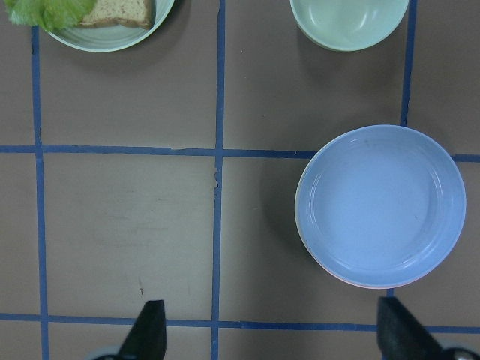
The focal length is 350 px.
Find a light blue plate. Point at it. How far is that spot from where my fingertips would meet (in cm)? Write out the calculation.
Where the fingertips would meet: pixel (268, 305), depth ≈ 16.0 cm
Light blue plate: pixel (380, 200), depth ≈ 46.2 cm
Ahead = object depth - fingertip depth = 46.2 - 16.0 = 30.2 cm
Right of the fingertips ≈ 17.1 cm
Down from the fingertips ≈ -3.0 cm
Distance = √(ahead² + right² + down²) = √(30.2² + 17.1² + (-3.0)²) = 34.8 cm
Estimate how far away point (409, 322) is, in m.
0.123
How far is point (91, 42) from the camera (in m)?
0.449
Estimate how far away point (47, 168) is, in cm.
47.2
